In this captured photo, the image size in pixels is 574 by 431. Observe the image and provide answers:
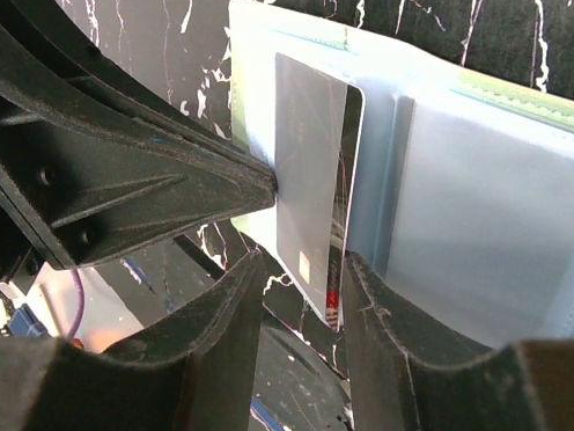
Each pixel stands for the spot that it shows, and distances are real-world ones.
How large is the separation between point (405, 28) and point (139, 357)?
0.110 m

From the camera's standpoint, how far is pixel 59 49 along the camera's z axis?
0.150 metres

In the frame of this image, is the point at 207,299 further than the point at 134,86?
No

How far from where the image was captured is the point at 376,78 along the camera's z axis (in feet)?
0.408

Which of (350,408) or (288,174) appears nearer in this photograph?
(288,174)

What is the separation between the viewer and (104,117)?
143mm

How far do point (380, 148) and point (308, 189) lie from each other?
35mm

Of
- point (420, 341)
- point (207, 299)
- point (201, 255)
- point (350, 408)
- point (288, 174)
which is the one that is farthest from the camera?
point (201, 255)

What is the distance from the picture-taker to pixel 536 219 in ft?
0.335

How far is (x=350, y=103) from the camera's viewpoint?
0.126 metres

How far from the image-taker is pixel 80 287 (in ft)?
1.621

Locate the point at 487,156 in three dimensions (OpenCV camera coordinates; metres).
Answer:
(0.048, -0.014, 0.106)

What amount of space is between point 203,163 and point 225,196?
0.052 ft

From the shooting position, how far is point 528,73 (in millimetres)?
107

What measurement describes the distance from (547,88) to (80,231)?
6.22 inches

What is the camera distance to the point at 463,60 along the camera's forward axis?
0.118 metres

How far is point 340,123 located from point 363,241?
39 millimetres

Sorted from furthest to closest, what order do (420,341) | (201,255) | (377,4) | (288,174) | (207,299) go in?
(201,255)
(288,174)
(377,4)
(207,299)
(420,341)

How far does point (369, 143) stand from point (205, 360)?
8.2 centimetres

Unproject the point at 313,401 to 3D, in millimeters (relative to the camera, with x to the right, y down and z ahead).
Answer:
(13, 95, 233)

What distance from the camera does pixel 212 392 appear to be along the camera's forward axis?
6.9 cm

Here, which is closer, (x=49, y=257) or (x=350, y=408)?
(x=49, y=257)

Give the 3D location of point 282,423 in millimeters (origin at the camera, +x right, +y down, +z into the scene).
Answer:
(-2, 119, 263)
